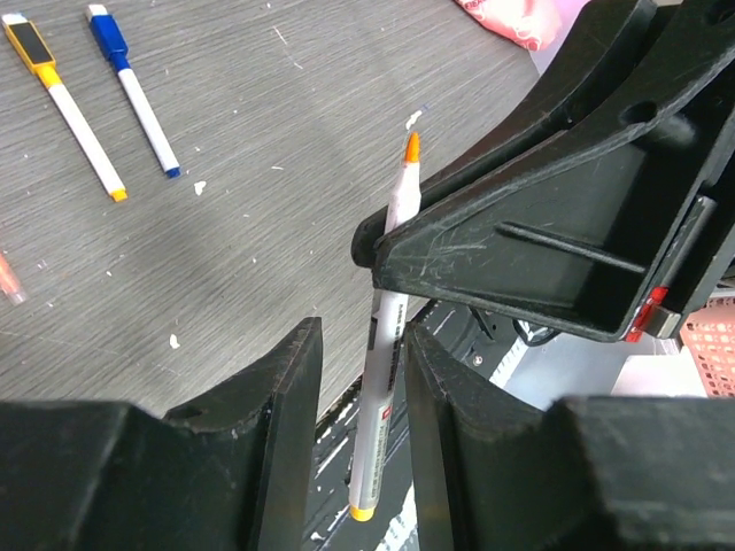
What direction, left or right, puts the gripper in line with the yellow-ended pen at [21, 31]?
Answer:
Left.
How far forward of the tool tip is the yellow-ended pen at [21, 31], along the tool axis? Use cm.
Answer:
Approx. 18.2 cm.
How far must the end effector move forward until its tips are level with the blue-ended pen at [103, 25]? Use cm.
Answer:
Approx. 21.1 cm.
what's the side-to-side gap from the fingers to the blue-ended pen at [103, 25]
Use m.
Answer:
0.161 m left.
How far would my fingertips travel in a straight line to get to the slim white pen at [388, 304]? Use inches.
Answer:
Approx. 1.0 in.
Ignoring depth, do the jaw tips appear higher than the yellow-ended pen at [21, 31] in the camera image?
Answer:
No.
